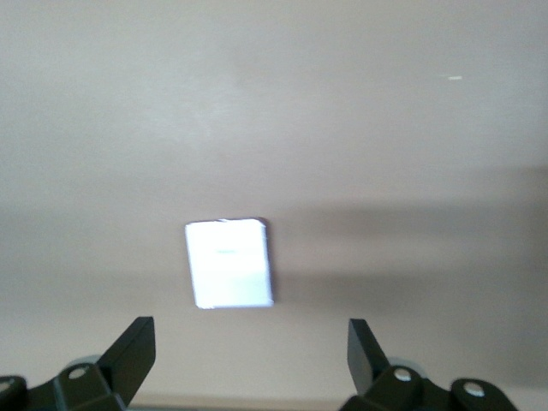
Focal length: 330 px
Prompt: Compared with the jaws, is the pale phone at <229, 264> on the left or the right?
Response: left

Prompt: Question for the scene: gripper goes 22 cm ahead in its facing direction — is the pale phone at <229, 264> still beyond it?
Response: nope

